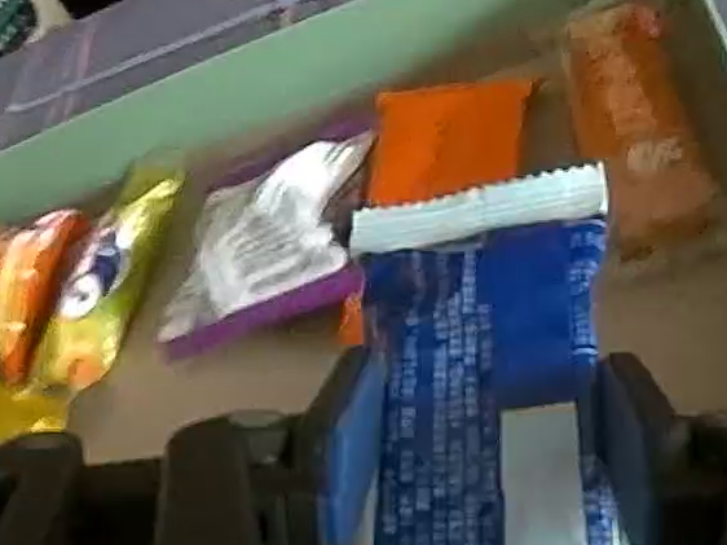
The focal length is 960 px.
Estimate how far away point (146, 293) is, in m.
0.393
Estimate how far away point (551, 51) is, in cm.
37.7
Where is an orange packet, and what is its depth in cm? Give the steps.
Position in the image: (443, 137)
Edge pixels: (374, 149), (522, 134)
Span in the image = sqrt((522 - 374)^2 + (149 - 134)^2) = 149 px
Real span ≈ 5.8 cm
Depth = focal length * real span / span in the image = 960 * 5.8 / 149 = 37.4 cm
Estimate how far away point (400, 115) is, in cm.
37.2
